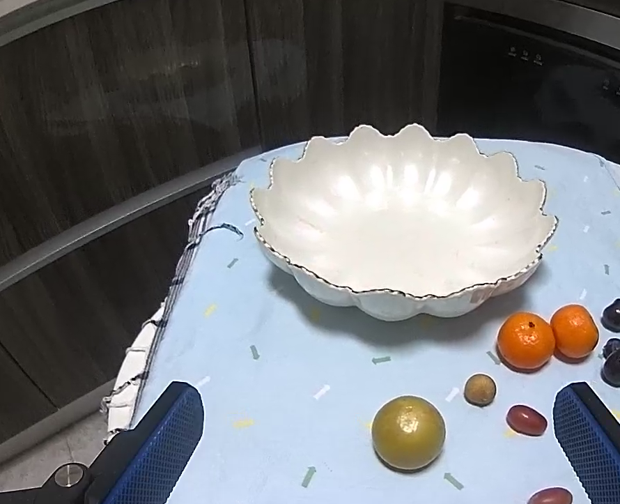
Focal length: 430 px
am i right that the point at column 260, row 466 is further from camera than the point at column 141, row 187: nope
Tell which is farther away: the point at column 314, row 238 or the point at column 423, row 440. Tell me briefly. the point at column 314, row 238
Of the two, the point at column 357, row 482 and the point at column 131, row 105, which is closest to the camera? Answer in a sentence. The point at column 357, row 482 is nearer the lens.
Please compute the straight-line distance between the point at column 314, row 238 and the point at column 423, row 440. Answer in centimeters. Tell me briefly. Roughly 24.6 cm.
